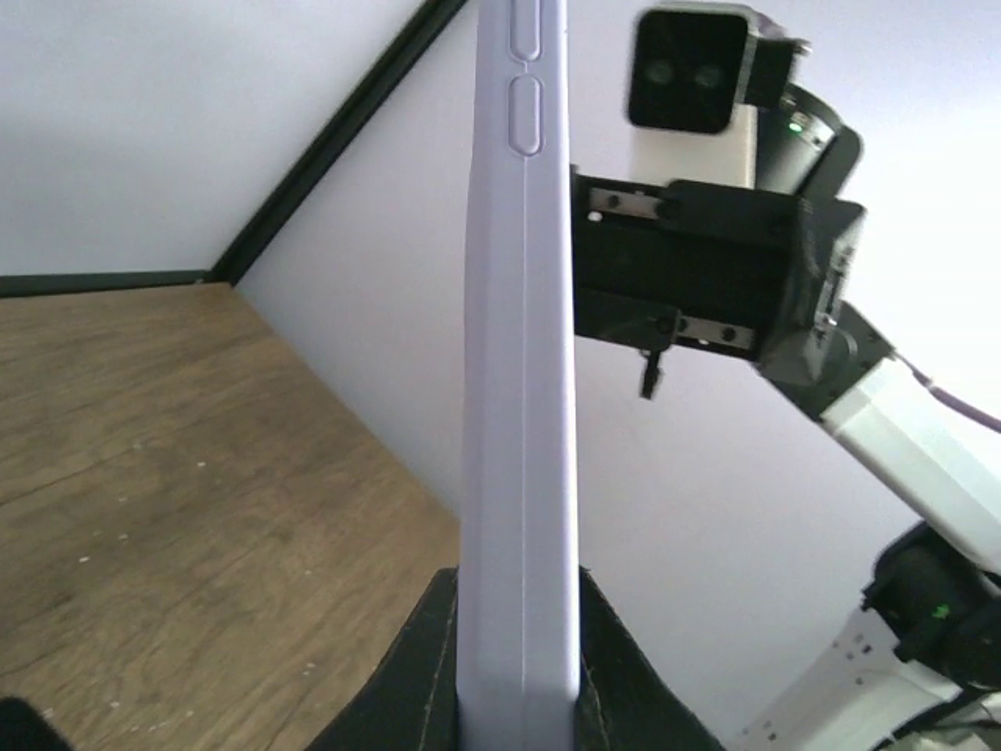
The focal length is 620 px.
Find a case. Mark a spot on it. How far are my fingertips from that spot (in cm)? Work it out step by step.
Where the fingertips would meet: at (510, 604), depth ≈ 9.5 cm
Case: at (520, 360), depth ≈ 6.9 cm
Forward = object depth − fingertip depth = 6.9 − 9.5 = -2.6 cm
Right of the fingertips ≈ 0.1 cm
Down from the fingertips ≈ -3.7 cm
Total distance = √(forward² + right² + down²) = √((-2.6)² + 0.1² + (-3.7)²) = 4.5 cm
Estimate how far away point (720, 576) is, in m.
0.800
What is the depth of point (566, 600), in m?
0.062
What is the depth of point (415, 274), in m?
0.798
